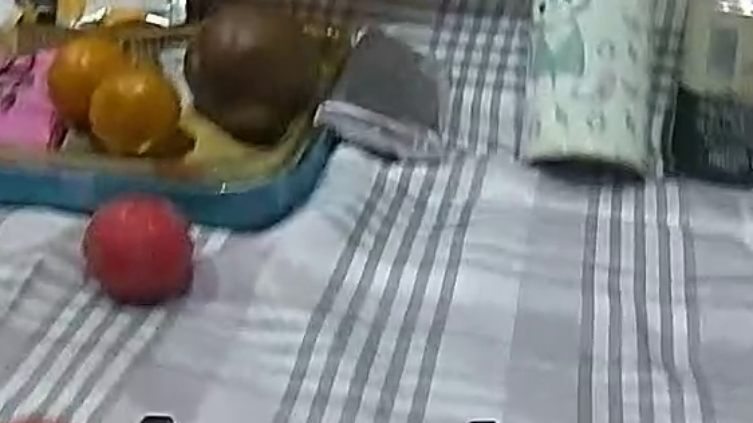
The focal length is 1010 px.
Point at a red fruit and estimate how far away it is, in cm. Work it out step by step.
Position in the image: (138, 246)
Edges: (82, 251), (194, 251)
Span in pixels = 194 − 82 = 112 px
True span ≈ 4.2 cm
Distance from the camera = focal length × true span ÷ span in pixels = 1010 × 4.2 ÷ 112 = 37.9 cm
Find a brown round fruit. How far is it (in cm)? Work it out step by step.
Position in the image: (256, 70)
Edges: (202, 23), (300, 113)
Span in pixels = √((300 − 202)² + (113 − 23)²) = 133 px
True span ≈ 6.2 cm
Distance from the camera = focal length × true span ÷ span in pixels = 1010 × 6.2 ÷ 133 = 47.1 cm
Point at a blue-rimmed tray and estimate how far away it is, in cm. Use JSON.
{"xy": [35, 177], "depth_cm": 42.0}
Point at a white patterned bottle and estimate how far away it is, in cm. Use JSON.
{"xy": [594, 16], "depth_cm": 46.4}
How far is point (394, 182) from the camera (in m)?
0.446
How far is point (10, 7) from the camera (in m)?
0.514
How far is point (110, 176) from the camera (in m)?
0.408
